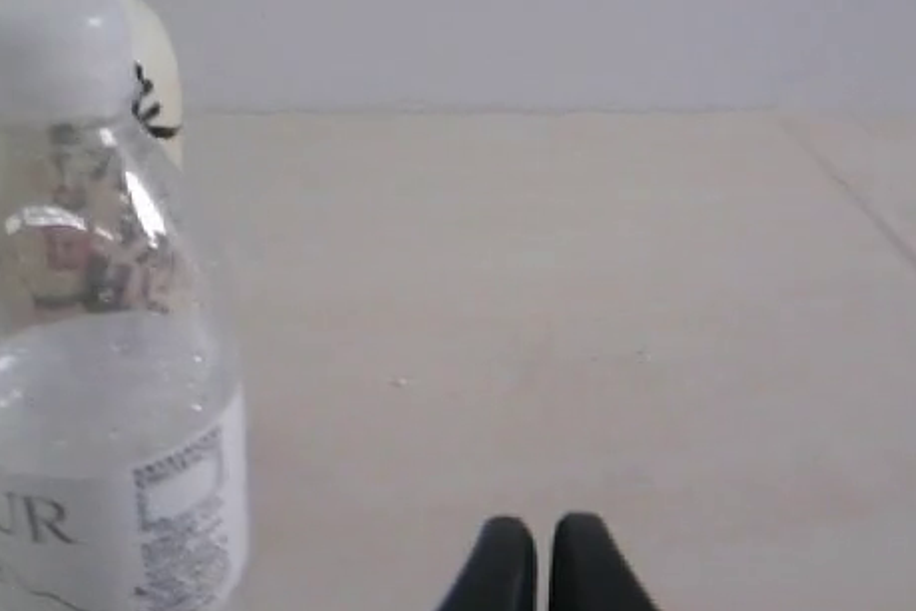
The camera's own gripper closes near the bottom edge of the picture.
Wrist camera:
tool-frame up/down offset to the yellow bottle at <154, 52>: up 4.7 centimeters
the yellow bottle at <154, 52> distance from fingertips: 21.4 centimeters
